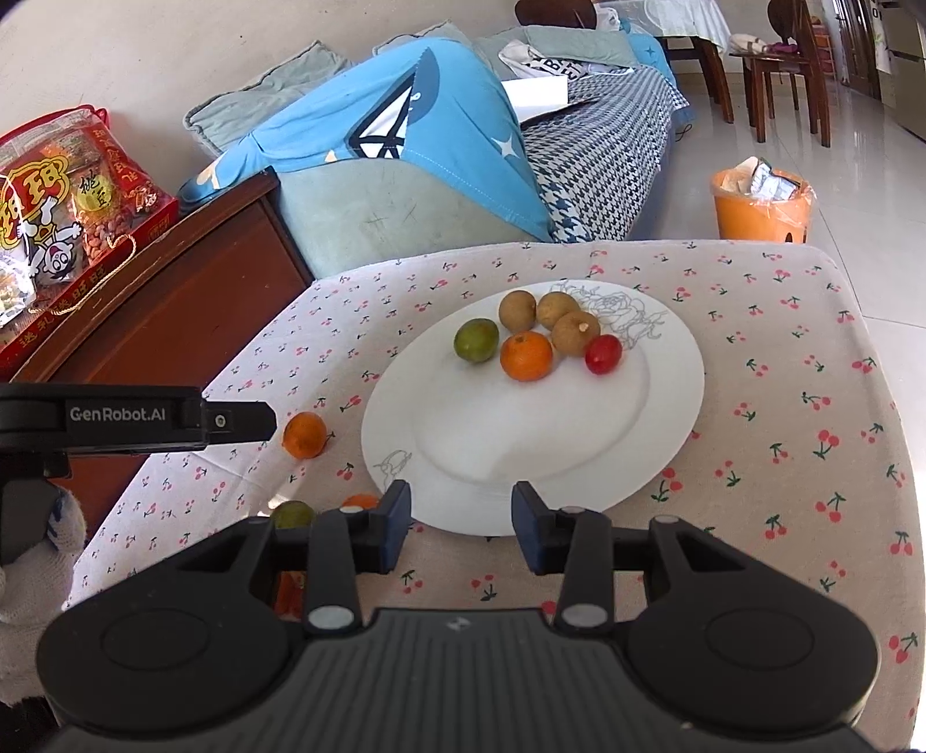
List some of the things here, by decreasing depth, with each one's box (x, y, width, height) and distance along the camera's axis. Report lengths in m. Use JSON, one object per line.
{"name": "grey cushion", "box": [525, 25, 114, 42], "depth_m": 1.205}
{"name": "grey cushion", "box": [473, 26, 54, 55], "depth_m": 1.194}
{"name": "grey cushion", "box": [372, 20, 101, 36], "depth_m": 1.047}
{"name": "grey cushion", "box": [183, 41, 171, 115], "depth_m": 0.570}
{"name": "orange trash bin", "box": [711, 170, 103, 73], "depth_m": 0.543}
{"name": "grey cushion", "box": [277, 159, 256, 118], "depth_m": 0.459}
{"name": "blue blanket", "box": [179, 38, 371, 203], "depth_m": 0.320}
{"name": "brown round fruit", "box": [498, 290, 39, 44], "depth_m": 0.285}
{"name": "green fruit", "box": [454, 319, 45, 44], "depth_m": 0.275}
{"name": "orange fruit", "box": [282, 412, 46, 48], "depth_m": 0.272}
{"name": "brown round fruit", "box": [537, 291, 42, 40], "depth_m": 0.268}
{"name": "orange fruit", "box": [500, 331, 53, 51], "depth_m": 0.246}
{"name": "white plate", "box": [361, 280, 343, 256], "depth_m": 0.245}
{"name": "brown round fruit", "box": [552, 311, 48, 46], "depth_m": 0.241}
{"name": "red cherry tomato", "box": [585, 334, 38, 41], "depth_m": 0.229}
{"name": "green fruit", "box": [270, 500, 45, 29], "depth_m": 0.217}

